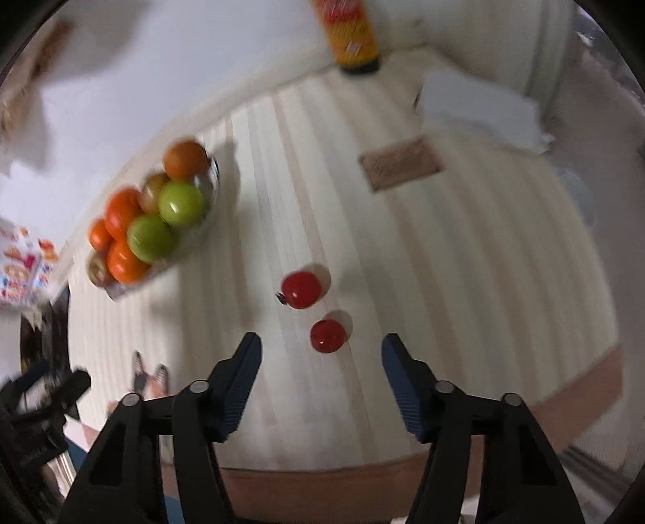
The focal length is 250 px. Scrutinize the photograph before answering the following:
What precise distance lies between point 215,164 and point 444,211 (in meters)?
0.248

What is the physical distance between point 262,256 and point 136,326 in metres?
0.228

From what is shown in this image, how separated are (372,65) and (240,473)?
0.506 meters

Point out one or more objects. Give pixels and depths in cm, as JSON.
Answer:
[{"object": "striped counter", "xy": [463, 262], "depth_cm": 17.7}]

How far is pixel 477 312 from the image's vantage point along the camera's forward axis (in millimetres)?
165

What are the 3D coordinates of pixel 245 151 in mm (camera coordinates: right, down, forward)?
(-97, -157, 282)

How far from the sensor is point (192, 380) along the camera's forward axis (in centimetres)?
22.7

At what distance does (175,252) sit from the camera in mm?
254

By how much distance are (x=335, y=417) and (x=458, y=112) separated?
313 millimetres

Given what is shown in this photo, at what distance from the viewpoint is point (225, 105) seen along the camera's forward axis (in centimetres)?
30.1

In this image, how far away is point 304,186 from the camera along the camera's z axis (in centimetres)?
23.9

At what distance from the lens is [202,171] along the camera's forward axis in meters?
0.248

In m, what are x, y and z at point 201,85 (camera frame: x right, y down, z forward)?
(-0.179, -0.282, 0.261)

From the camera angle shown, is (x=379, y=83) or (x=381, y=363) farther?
(x=379, y=83)

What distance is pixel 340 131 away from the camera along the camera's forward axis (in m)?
0.244

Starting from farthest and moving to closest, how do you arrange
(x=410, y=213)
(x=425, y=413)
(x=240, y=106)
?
(x=240, y=106) → (x=410, y=213) → (x=425, y=413)

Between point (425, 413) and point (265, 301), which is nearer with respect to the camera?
point (425, 413)

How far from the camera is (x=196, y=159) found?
0.761ft
